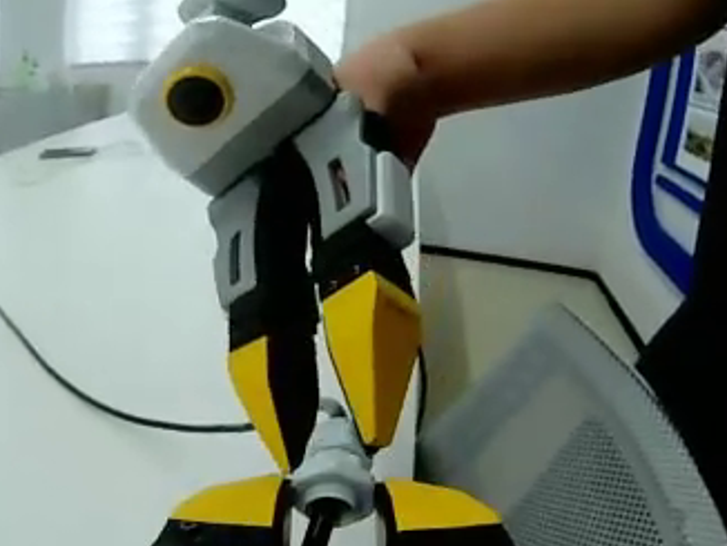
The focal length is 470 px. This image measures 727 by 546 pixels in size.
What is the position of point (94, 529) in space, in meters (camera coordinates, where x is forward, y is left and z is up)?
(0.257, 0.186, -0.183)

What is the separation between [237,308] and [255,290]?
0.035ft

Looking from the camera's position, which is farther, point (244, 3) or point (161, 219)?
point (161, 219)

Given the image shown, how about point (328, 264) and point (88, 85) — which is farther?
point (88, 85)

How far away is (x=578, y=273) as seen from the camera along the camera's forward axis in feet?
8.519

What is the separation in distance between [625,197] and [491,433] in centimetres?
234.5

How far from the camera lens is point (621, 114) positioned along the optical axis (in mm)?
2117

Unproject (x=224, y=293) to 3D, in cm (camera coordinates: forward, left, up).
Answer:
(18.7, 5.7, -0.8)

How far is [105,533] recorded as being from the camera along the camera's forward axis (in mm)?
257

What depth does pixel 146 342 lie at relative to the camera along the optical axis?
45.9cm

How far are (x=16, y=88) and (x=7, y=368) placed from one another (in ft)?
10.877

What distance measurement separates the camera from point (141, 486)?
30.1cm

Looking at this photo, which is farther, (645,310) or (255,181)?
(645,310)

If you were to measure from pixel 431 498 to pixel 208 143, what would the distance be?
158 millimetres

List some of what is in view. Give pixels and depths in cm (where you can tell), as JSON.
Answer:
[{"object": "mesh chair", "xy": [589, 500]}, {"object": "gland", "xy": [328, 480], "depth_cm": 11.3}]

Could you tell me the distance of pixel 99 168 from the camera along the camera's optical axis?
39.69 inches

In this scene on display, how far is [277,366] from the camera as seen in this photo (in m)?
0.159

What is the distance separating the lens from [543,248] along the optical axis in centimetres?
256.8
